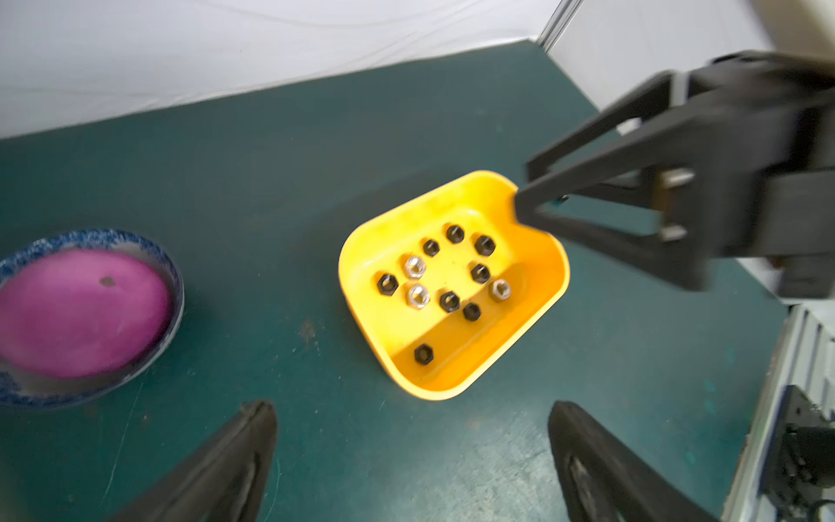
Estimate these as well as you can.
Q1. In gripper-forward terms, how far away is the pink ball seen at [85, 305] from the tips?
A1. Still 8.5 centimeters.

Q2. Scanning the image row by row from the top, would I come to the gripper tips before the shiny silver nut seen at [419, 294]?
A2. No.

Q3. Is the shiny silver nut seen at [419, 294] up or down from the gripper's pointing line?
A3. You'd move down.

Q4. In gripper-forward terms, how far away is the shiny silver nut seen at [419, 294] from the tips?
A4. Still 21.3 centimeters.

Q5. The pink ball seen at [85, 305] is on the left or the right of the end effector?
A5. Confirmed: left.

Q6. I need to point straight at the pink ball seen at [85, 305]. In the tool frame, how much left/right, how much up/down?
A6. It's 20.2 centimeters to the left and 2.1 centimeters down in the gripper's frame.

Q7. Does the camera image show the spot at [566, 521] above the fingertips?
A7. No.

